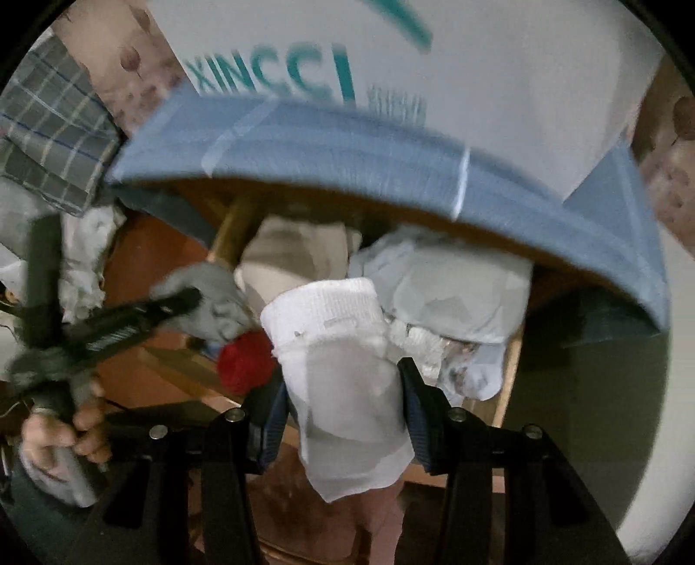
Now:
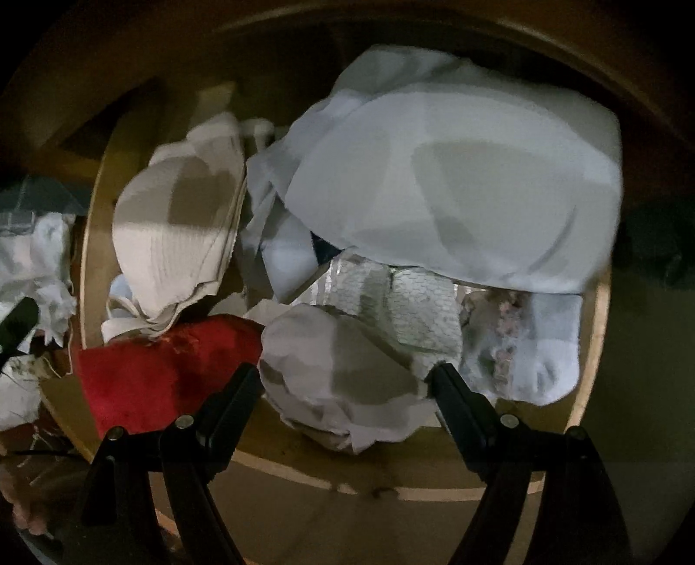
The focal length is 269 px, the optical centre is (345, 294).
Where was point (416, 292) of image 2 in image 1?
[421, 338]
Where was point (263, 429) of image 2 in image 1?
hidden
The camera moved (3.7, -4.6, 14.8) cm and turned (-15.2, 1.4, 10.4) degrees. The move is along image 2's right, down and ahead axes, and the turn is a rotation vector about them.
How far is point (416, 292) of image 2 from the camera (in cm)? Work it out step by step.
In image 1: (421, 338)
Lens distortion: small
With the camera's turn undone = (421, 338) rotated by (15.2, -1.4, -10.4) degrees = (414, 253)
Shift in y = 253 − 292 = -39 px
Pixels from centre = 253 − 294 = -41 px
Depth = (focal length × move down − pixels from centre × move ahead) / shift = (269 × (-4.6) − (-41) × 14.8) / (-39) = (-1237.4 − (-606.8)) / (-39) = -630.6 / (-39) = 16.2 cm
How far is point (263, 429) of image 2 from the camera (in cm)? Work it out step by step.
In image 1: hidden, so can't triangulate
Depth by eye ≈ 15.5 cm
